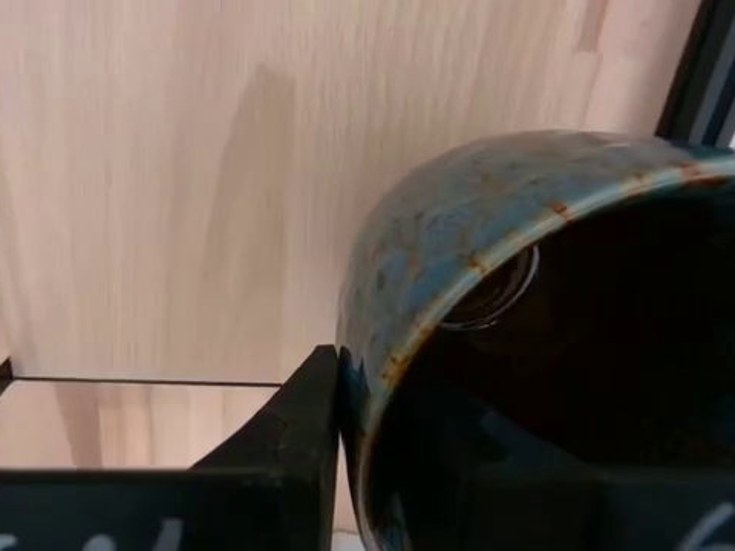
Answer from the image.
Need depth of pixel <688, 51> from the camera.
227 mm.
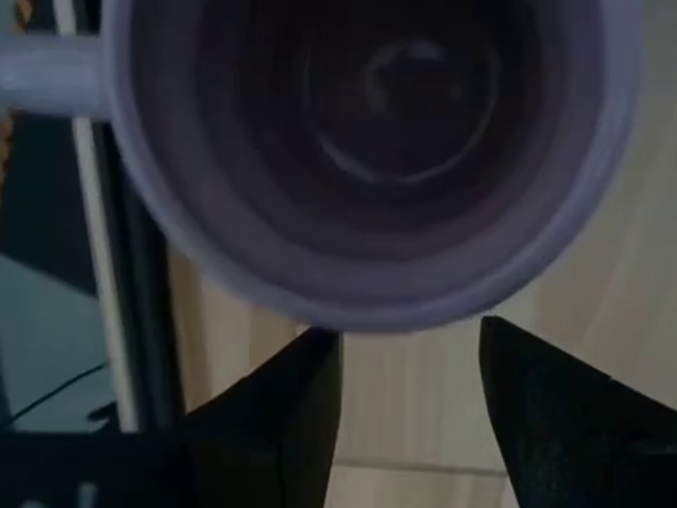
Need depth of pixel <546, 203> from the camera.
65 mm.
